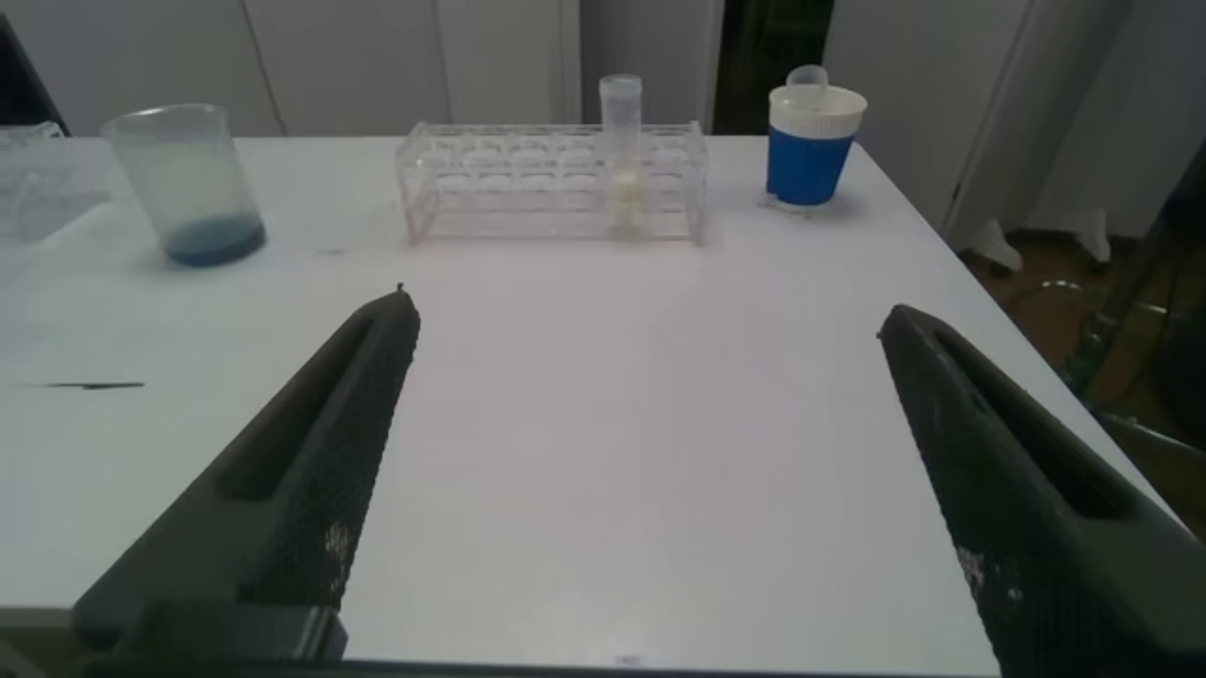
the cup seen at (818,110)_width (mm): 66
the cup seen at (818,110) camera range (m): 0.498
